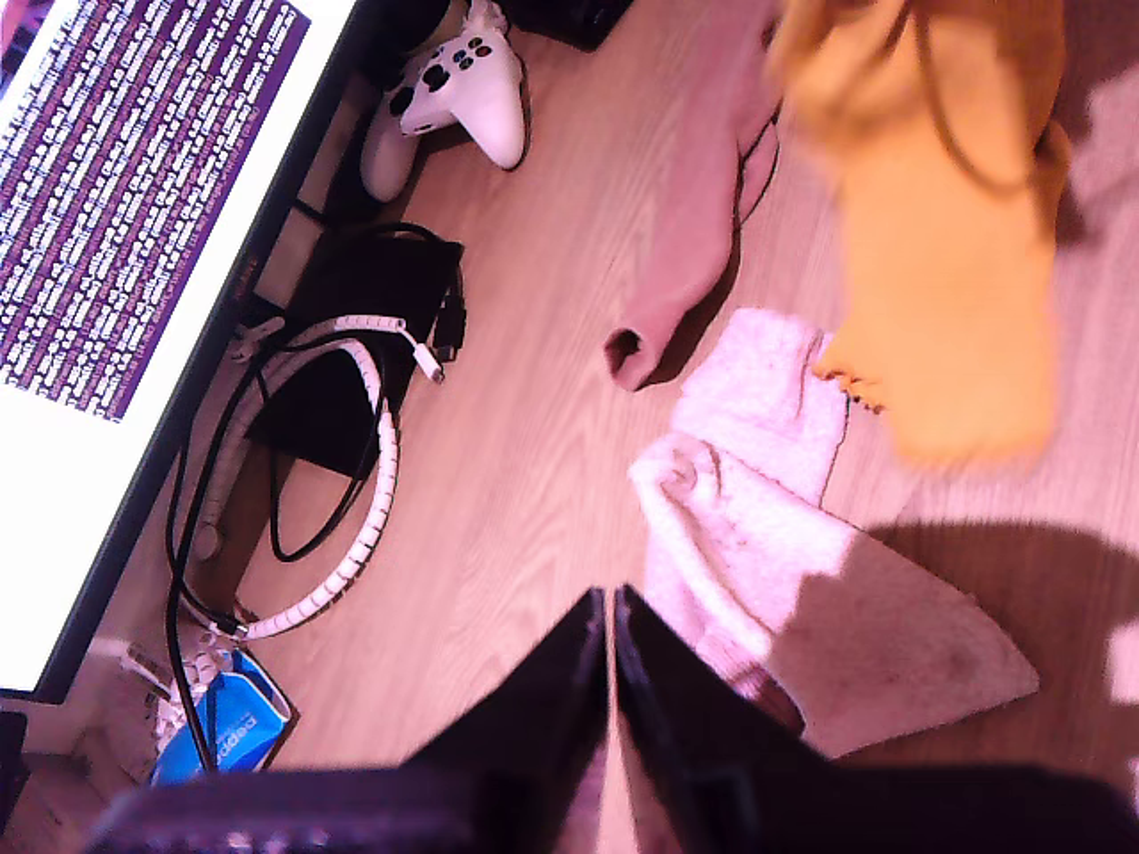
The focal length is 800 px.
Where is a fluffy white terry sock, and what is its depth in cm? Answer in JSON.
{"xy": [783, 554], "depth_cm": 32.7}
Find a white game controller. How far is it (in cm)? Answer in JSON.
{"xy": [454, 91], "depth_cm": 56.1}
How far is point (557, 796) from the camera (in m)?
0.085
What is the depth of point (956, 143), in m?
0.283
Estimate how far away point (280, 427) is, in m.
0.604
